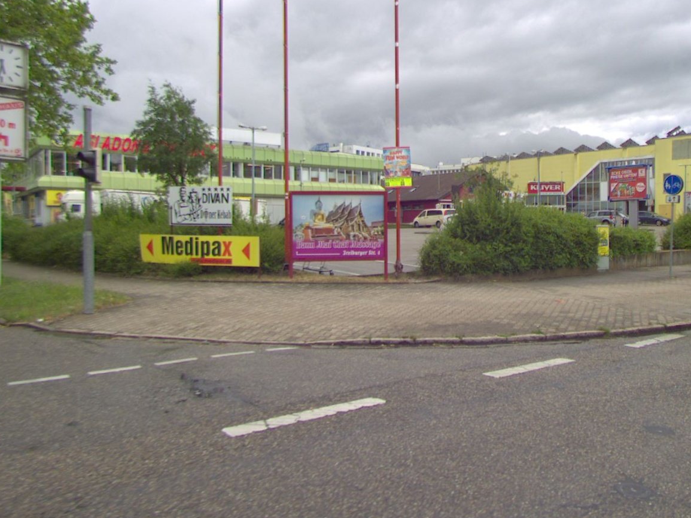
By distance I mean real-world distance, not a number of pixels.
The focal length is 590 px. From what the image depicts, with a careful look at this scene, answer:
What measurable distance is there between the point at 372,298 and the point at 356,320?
7.55ft

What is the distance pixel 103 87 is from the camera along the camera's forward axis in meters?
21.9

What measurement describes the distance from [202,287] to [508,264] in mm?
7805

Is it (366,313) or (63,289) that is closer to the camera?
(366,313)

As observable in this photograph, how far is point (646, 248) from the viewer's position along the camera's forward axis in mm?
20360

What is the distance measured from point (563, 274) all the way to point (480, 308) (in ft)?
23.6

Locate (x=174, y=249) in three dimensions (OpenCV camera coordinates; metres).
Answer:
(-4.20, -0.24, 15.50)

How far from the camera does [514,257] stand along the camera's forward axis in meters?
15.9

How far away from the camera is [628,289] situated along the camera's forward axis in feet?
44.7

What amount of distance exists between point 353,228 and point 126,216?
315 inches

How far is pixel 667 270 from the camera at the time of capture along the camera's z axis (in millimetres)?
18677

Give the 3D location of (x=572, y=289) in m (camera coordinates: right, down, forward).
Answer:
(5.44, 0.70, 13.72)

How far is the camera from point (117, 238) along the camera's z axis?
16879 millimetres

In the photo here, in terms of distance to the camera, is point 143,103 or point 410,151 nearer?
point 410,151

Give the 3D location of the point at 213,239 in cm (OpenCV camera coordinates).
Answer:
(-319, -48, 1512)

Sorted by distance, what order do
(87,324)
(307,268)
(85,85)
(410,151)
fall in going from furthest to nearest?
(85,85)
(307,268)
(410,151)
(87,324)

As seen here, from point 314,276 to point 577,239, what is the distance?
827 centimetres

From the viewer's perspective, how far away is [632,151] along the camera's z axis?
73578 mm

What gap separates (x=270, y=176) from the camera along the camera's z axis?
62443mm

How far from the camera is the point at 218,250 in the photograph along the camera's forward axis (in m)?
15.0

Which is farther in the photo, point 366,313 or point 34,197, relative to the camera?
point 34,197

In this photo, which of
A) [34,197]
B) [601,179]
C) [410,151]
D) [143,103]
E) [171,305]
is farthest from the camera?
[601,179]

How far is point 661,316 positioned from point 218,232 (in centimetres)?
1125
